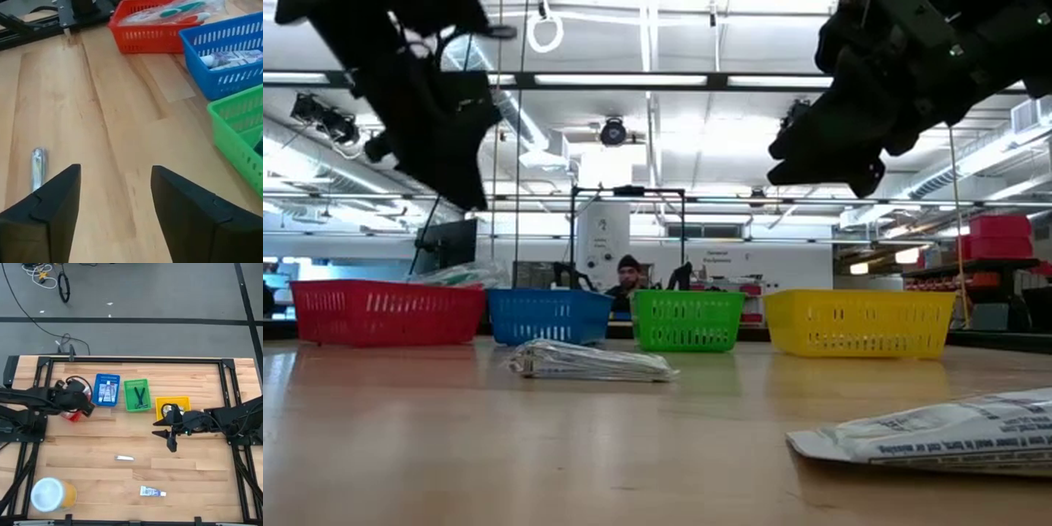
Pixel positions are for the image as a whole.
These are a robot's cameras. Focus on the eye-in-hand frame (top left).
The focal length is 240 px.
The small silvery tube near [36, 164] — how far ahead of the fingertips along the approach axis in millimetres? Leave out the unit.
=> 167
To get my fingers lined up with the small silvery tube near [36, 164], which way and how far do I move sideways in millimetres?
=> 87 left
